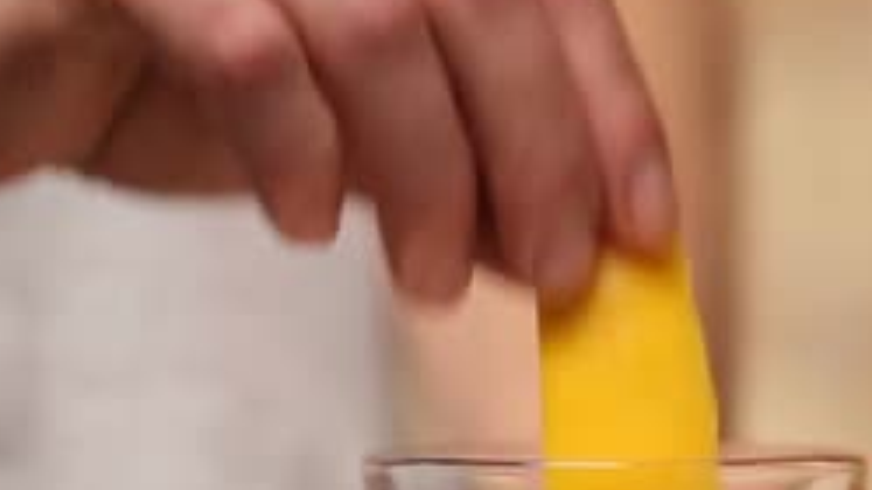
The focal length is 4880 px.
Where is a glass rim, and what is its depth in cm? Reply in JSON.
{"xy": [618, 463], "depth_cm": 81.0}
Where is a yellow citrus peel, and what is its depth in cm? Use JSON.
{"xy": [632, 432], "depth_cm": 81.3}
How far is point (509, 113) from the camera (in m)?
0.80
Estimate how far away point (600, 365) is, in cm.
81.5
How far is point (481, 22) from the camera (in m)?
0.80
